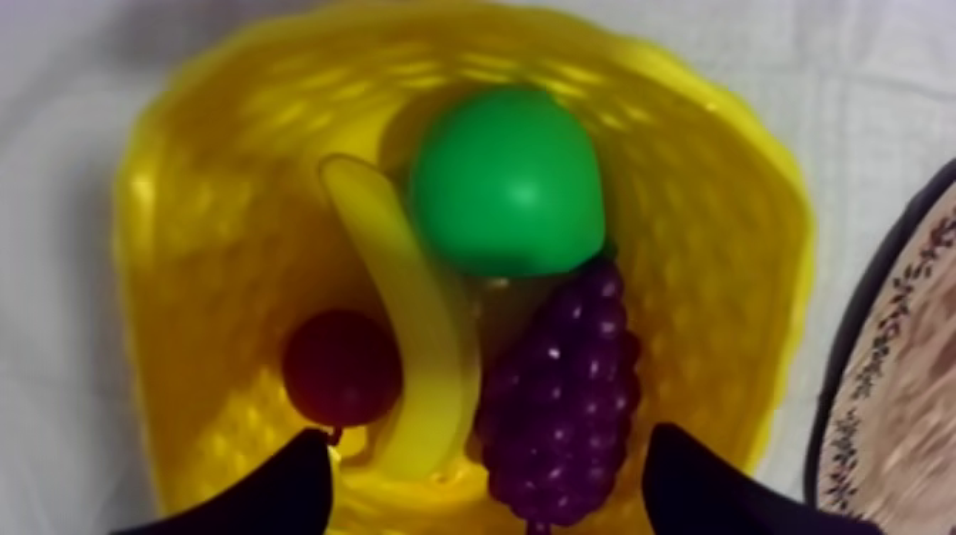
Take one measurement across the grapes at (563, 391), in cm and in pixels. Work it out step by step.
Real span ≈ 6.1 cm
Opposite edges: (492, 374), (637, 409)
Span in pixels = √((637 - 492)² + (409 - 374)²) = 149 px
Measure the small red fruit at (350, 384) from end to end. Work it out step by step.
Real span ≈ 4.8 cm
Opposite edges: (312, 318), (372, 421)
Span in pixels = √((372 - 312)² + (421 - 318)²) = 119 px
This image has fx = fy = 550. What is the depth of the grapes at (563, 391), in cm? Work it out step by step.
Distance = focal length × real span / span in pixels = 550 × 6.1 / 149 = 22.5 cm
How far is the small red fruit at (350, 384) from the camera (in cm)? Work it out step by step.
Distance = focal length × real span / span in pixels = 550 × 4.8 / 119 = 22.2 cm
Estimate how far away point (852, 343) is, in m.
0.257
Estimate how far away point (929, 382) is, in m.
0.262
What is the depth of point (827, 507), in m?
0.271
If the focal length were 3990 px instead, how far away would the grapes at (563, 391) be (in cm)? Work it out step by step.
Distance = focal length × real span / span in pixels = 3990 × 6.1 / 149 = 163.3 cm
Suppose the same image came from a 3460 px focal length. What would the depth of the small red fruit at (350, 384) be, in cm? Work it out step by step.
Distance = focal length × real span / span in pixels = 3460 × 4.8 / 119 = 139.6 cm
